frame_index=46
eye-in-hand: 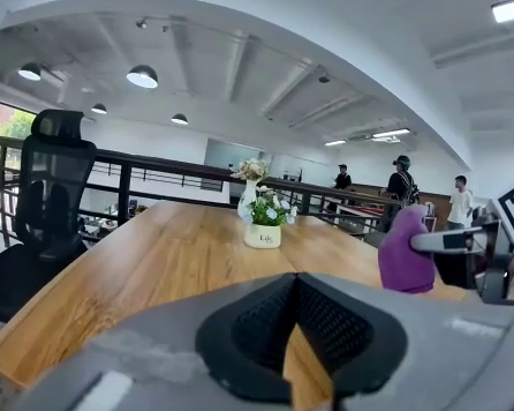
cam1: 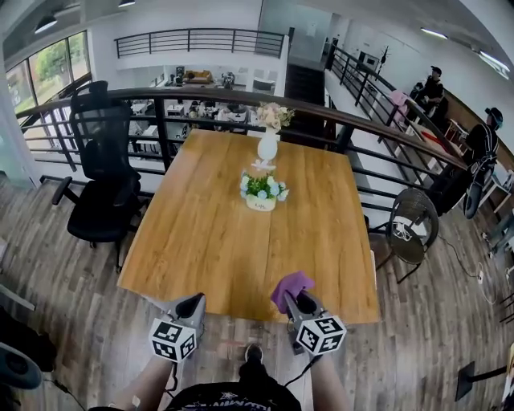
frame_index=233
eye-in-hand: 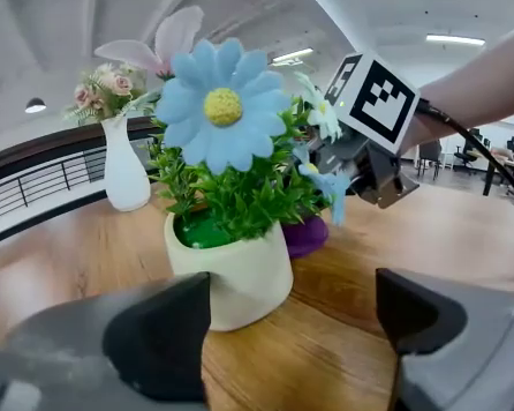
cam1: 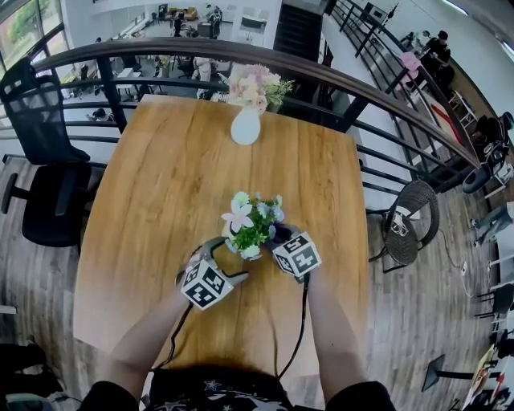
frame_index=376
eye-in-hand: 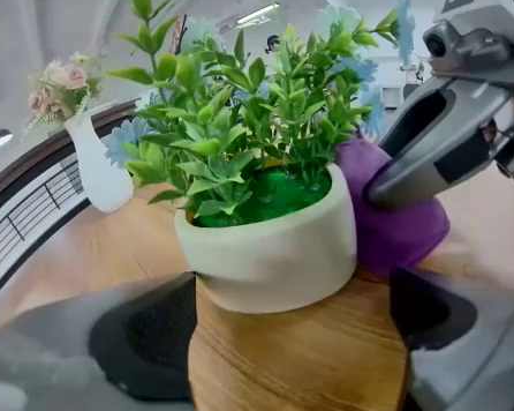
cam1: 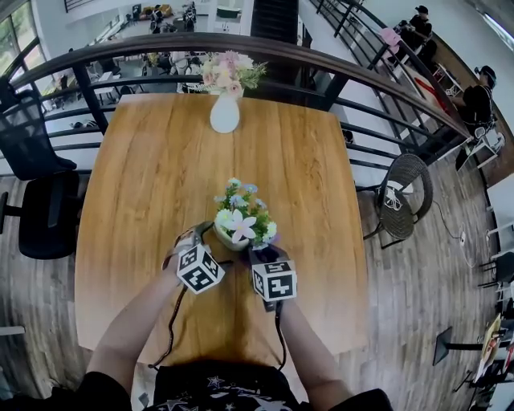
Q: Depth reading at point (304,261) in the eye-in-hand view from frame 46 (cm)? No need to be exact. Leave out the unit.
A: 52
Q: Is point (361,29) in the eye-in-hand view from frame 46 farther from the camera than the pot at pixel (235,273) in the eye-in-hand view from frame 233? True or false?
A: True.
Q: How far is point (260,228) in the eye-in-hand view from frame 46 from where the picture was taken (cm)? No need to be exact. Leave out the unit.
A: 57
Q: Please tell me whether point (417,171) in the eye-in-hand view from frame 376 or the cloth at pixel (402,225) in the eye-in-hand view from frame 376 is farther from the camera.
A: cloth at pixel (402,225) in the eye-in-hand view from frame 376
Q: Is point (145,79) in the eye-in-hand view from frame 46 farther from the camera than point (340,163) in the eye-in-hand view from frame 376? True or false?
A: True.
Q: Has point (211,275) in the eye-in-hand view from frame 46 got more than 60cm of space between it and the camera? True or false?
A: False.
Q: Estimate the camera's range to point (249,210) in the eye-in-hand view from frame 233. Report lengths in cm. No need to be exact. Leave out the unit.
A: 9
